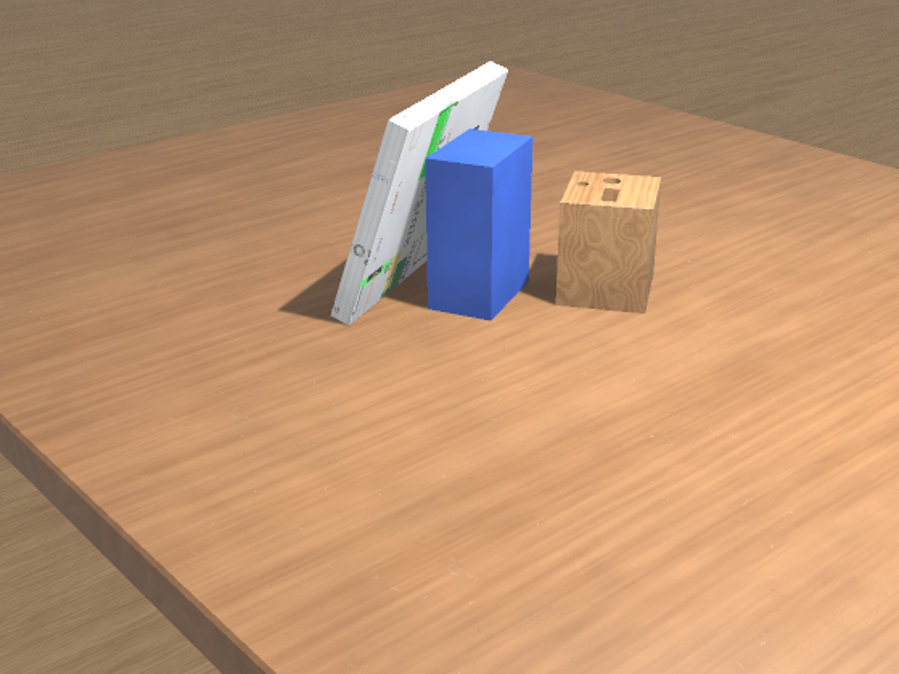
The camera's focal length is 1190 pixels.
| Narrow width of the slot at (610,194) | 0.010 meters |
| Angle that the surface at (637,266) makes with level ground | 90 degrees |
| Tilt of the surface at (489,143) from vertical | 90 degrees |
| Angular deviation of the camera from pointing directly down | 64 degrees |
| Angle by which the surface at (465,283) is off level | 90 degrees |
